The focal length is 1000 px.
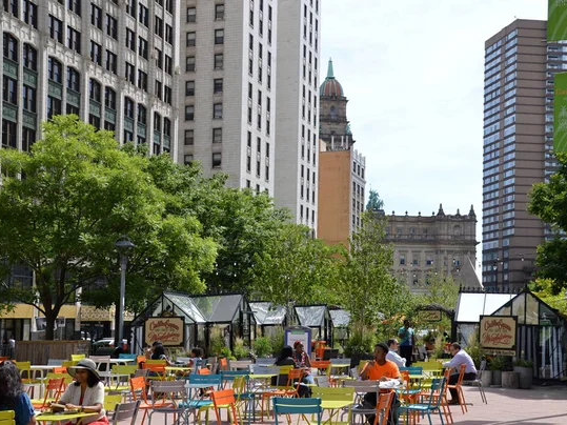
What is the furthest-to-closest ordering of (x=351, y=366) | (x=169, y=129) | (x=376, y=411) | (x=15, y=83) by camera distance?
(x=169, y=129) → (x=15, y=83) → (x=351, y=366) → (x=376, y=411)

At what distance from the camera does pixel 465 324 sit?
38496mm

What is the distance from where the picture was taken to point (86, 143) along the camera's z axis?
40629 mm

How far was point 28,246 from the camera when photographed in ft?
125

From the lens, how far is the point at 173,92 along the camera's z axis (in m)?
79.1

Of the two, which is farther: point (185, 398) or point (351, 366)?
point (351, 366)

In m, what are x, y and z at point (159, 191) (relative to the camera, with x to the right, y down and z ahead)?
(-5.28, -0.87, 42.44)

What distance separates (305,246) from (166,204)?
9096 millimetres

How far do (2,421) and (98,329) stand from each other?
5992cm

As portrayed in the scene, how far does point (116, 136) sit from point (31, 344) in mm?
35646

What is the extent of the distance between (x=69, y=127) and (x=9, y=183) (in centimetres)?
341

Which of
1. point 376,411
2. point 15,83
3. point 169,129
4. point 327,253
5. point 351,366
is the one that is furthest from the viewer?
point 169,129

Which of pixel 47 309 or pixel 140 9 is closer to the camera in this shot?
pixel 47 309

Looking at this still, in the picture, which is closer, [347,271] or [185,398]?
[185,398]

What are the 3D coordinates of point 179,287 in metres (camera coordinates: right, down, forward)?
(-4.53, 3.27, 43.35)

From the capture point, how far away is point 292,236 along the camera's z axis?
5137 cm

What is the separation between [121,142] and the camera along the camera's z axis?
6844 cm

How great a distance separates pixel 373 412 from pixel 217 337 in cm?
2238

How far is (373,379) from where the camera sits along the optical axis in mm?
17202

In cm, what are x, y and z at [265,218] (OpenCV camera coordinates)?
(-115, 37, 6425)

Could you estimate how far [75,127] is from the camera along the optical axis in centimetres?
4063

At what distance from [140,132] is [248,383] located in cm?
5387

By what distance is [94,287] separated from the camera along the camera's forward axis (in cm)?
6091
